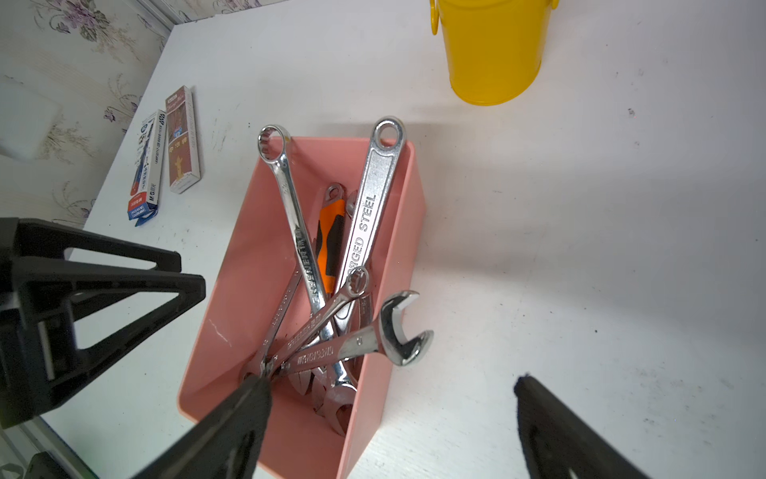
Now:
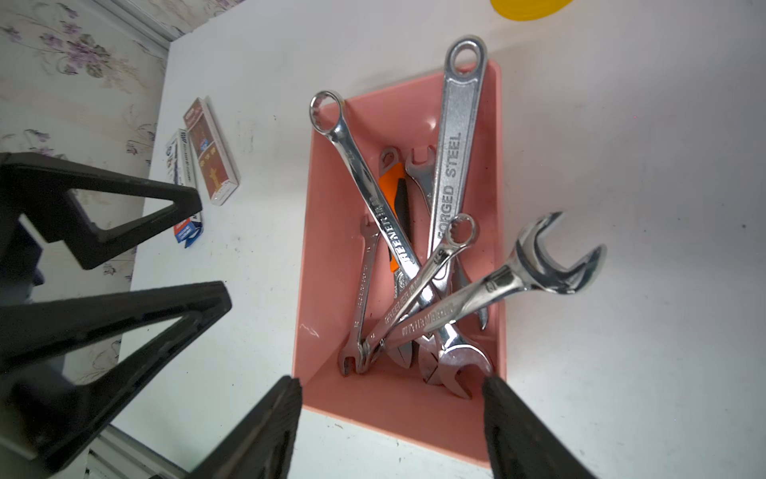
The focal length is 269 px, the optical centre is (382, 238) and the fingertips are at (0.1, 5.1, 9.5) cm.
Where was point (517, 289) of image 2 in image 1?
[373, 349]
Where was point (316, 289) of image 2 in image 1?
[231, 300]
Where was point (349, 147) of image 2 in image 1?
[286, 179]
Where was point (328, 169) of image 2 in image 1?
[266, 193]
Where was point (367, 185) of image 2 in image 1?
[294, 218]
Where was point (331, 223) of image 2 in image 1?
[262, 241]
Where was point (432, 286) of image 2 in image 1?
[333, 323]
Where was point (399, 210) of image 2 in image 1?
[331, 243]
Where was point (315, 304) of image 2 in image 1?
[227, 314]
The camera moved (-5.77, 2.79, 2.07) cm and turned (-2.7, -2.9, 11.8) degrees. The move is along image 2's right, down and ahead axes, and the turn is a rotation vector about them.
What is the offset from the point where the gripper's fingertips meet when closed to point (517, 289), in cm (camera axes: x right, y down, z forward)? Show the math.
Match in image 1: (373, 349)
Lens distortion: small
With the camera's turn undone = (373, 349) rotated by (2.7, 2.9, -11.8) degrees = (408, 333)
Parallax in x = 408 − 517 = -109 px
Pixels from centre = 408 − 382 = 26 px
Depth = (focal length × move right − pixels from centre × move ahead) / parallax = (269 × (-5.77) − 26 × 2.07) / (-109) = (-1552.13 − 53.82) / (-109) = -1605.95 / (-109) = 14.7 cm
Right of the camera ≈ 7.4 cm
Down from the camera ≈ 2.6 cm
Offset = (right, down, depth) − fingertips = (7.4, 2.6, 14.7) − (0.1, 5.1, 9.5) = (7.3, -2.5, 5.2) cm
Between the fingers? no
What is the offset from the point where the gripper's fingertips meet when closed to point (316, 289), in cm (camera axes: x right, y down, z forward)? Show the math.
Match in image 1: (231, 300)
Lens distortion: small
With the camera's turn undone = (231, 300) rotated by (2.7, 2.9, -11.8) degrees = (264, 312)
Parallax in x = 264 − 316 = -52 px
Pixels from centre = 264 − 382 = -118 px
Depth = (focal length × move right − pixels from centre × move ahead) / parallax = (269 × (-5.77) − (-118) × 2.07) / (-52) = (-1552.13 − (-244.26)) / (-52) = -1307.87 / (-52) = 25.2 cm
Right of the camera ≈ -6.2 cm
Down from the camera ≈ 4.4 cm
Offset = (right, down, depth) − fingertips = (-6.2, 4.4, 25.2) − (0.1, 5.1, 9.5) = (-6.3, -0.7, 15.7) cm
Between the fingers? no
